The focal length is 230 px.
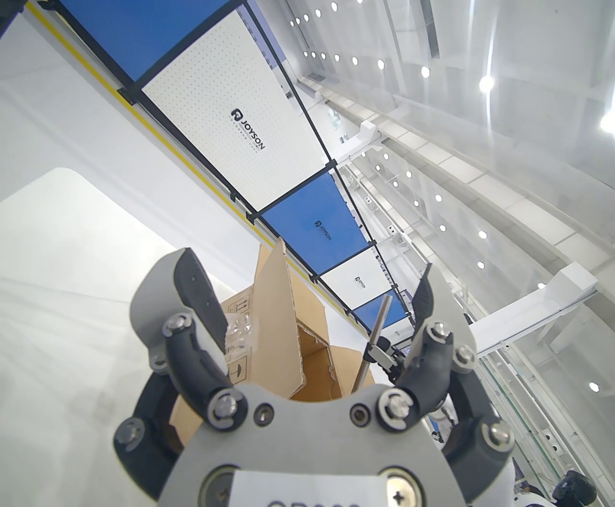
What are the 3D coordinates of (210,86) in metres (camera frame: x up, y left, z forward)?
(1.298, 0.800, 1.718)

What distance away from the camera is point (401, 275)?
9.042 metres

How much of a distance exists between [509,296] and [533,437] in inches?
190.40

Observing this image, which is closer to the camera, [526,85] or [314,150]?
[314,150]

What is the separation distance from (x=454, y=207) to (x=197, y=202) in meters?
9.254

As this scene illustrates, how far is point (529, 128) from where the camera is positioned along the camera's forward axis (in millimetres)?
5792

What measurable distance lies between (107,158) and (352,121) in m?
11.097

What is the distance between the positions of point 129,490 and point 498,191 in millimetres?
9076

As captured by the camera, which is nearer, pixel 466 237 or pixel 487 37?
pixel 487 37

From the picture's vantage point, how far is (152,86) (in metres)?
1.622

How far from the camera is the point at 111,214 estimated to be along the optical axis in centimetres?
41.0

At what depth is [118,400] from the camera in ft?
0.916

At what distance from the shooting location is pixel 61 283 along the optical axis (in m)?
0.287

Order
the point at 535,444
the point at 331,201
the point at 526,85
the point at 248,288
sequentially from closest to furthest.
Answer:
1. the point at 248,288
2. the point at 331,201
3. the point at 526,85
4. the point at 535,444

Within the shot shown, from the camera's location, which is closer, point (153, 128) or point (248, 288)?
point (248, 288)

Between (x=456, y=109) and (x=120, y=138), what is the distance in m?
9.706

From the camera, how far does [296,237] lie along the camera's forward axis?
2.898m

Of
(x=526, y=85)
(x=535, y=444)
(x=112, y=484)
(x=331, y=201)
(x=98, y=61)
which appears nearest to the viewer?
(x=112, y=484)

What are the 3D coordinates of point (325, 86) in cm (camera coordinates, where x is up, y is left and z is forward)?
(789.3, -53.5, 1059.1)

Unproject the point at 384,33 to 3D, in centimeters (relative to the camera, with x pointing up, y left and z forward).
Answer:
(756.0, -242.4, 741.7)

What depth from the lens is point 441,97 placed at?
7877 millimetres

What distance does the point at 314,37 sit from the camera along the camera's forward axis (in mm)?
9741

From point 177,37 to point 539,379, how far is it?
11748 mm
